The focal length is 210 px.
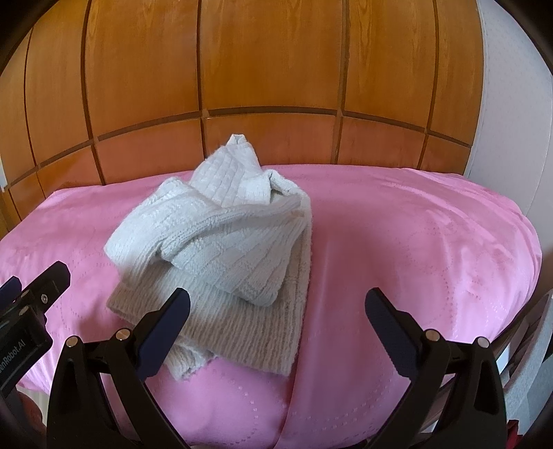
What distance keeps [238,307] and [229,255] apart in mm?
51

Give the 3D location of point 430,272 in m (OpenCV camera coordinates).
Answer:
(0.231, 0.062, 0.251)

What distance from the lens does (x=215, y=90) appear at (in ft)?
1.431

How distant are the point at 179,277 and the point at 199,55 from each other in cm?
50.9

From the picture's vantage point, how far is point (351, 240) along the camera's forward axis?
11.67 inches

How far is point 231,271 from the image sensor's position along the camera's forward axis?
19.0 cm

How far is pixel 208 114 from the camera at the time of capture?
476 mm

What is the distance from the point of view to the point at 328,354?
175mm

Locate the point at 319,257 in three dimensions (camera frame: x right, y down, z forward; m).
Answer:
(0.056, 0.033, 0.265)

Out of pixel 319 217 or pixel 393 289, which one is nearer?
pixel 393 289

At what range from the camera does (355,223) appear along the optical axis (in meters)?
0.335

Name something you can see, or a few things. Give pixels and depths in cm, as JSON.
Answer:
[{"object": "wooden wardrobe", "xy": [276, 69], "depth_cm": 42.4}, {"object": "white knit sweater", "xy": [221, 238], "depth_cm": 21.0}]

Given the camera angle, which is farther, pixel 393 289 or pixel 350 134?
pixel 350 134

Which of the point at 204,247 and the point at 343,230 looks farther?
the point at 343,230

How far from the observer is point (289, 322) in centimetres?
18.6

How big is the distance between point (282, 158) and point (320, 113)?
0.175 m

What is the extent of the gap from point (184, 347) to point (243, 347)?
0.055m

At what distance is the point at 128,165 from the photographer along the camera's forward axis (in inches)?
19.89
